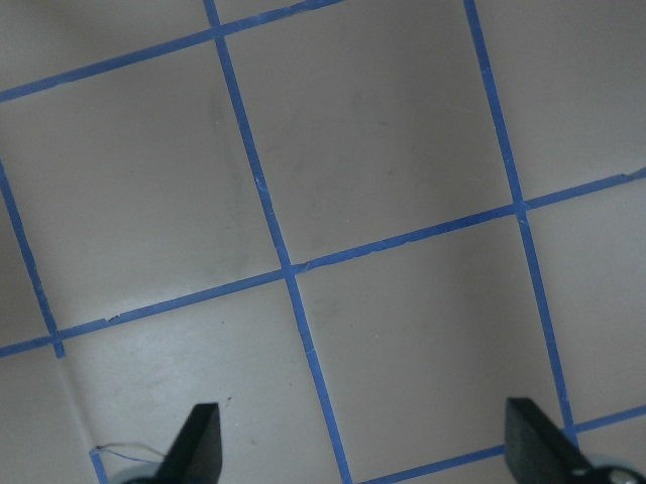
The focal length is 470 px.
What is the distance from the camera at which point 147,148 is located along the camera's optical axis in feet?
1.50

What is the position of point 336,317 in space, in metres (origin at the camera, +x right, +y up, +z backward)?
(0.012, -0.076, -0.474)

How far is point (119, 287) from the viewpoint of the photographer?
1.539 feet

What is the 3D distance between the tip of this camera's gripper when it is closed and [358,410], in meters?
0.34

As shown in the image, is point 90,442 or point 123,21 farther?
point 90,442

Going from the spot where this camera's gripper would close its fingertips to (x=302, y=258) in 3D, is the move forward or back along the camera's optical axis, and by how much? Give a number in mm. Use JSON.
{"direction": "forward", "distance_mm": 307}

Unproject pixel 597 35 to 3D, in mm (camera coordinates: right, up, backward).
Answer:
(261, 198, -448)

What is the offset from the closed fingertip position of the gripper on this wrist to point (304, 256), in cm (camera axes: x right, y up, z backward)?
(-3.2, 4.3, -30.7)

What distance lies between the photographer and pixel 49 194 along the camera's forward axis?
459 millimetres

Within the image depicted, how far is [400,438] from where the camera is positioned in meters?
0.49

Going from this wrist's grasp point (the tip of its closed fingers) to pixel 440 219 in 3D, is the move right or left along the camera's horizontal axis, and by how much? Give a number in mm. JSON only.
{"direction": "right", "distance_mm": 102}

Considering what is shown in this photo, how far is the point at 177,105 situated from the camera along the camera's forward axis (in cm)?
45.2

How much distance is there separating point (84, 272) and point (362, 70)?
33.9 cm

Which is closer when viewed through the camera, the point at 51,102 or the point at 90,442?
the point at 51,102

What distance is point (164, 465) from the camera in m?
0.11

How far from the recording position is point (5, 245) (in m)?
0.46

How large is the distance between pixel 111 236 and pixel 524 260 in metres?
0.41

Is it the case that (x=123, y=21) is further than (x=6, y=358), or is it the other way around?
(x=6, y=358)

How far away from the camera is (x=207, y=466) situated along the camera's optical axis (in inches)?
5.08

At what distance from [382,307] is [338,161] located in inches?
5.96

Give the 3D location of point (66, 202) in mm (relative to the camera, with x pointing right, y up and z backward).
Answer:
(-254, 39, -460)

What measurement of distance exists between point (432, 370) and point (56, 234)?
0.40 m

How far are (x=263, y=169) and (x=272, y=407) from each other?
243 mm

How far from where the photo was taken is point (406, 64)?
44.9 cm

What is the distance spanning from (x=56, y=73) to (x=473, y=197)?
1.383 feet
